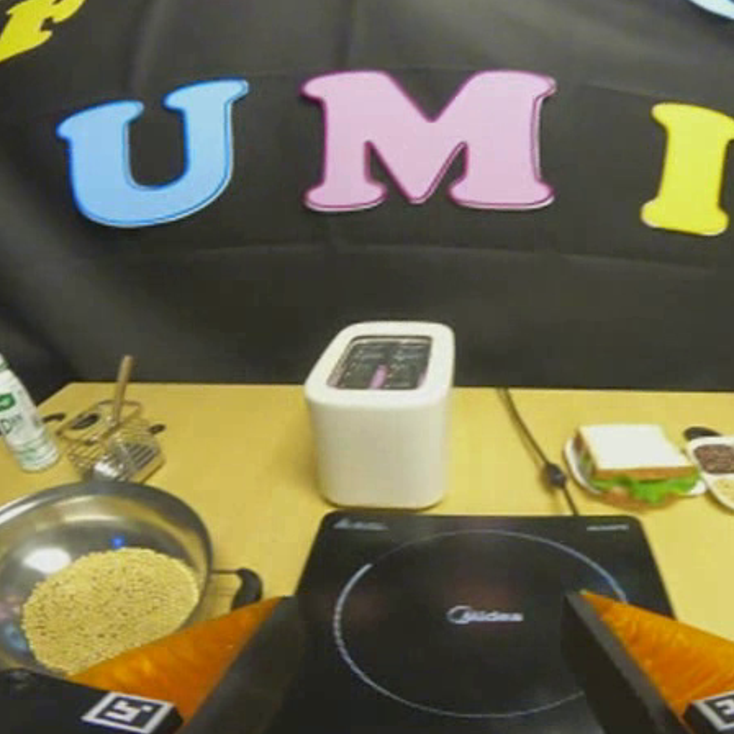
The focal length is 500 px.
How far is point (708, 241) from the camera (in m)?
0.70
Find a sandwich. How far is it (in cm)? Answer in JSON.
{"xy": [636, 469], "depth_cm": 46.5}
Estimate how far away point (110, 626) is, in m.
0.30
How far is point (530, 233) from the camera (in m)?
0.73
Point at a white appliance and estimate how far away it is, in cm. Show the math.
Location: (382, 376)
Edge pixels: (310, 410), (448, 417)
Size in pixels = √((448 - 310)² + (417 - 410)²) = 138 px
True size ≈ 11.6 cm
Distance from the camera = focal length × true size / size in pixels = 500 × 11.6 / 138 = 42.0 cm
